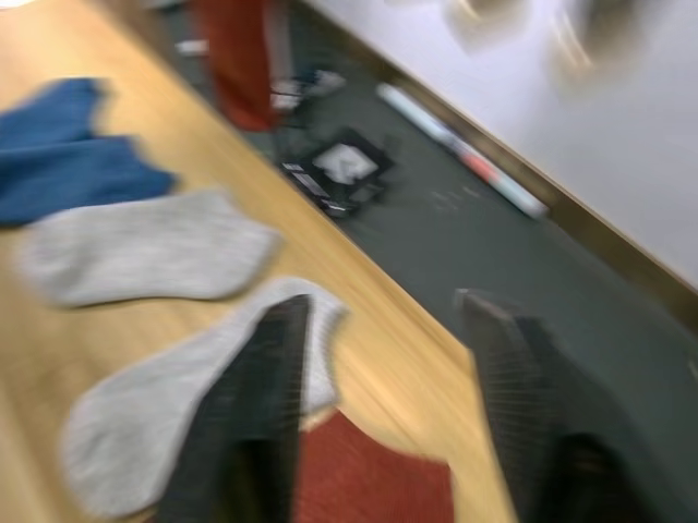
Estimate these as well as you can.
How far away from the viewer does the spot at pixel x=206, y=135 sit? The camera is 396 mm from the spot at pixel x=206, y=135.
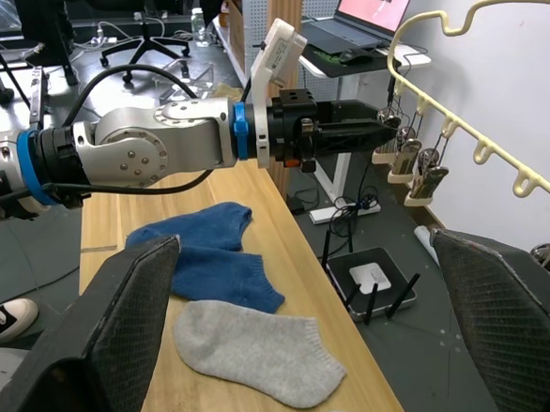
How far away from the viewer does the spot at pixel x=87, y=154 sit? The camera is 267 mm from the spot at pixel x=87, y=154.
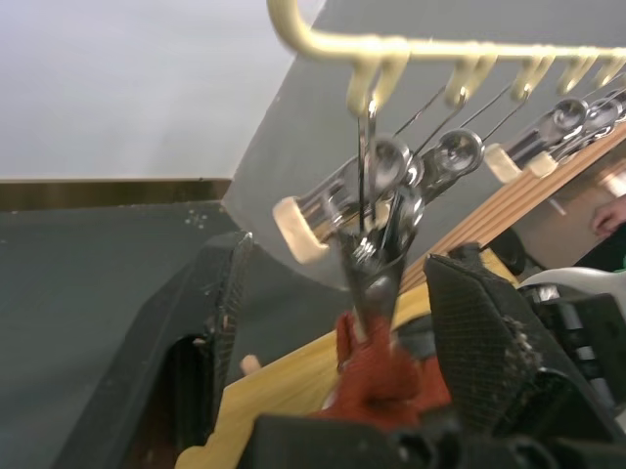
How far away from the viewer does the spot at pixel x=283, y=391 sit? The camera is 304 mm from the spot at pixel x=283, y=391.
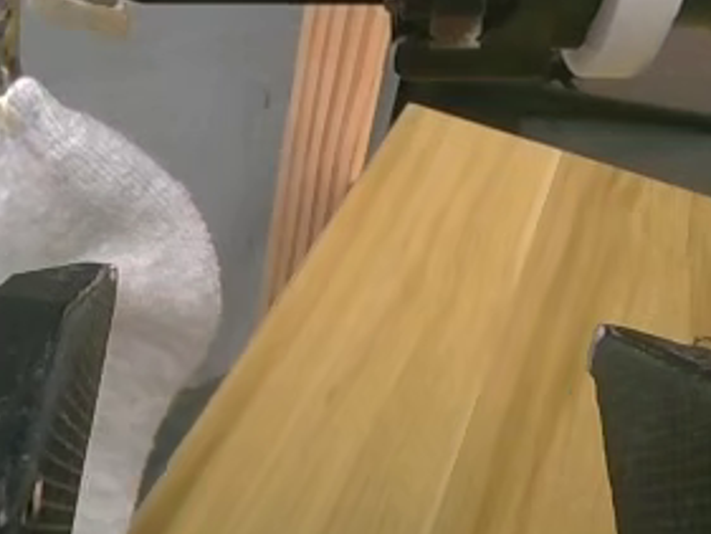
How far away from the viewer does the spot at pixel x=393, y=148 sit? The camera is 591 mm from the spot at pixel x=393, y=148.
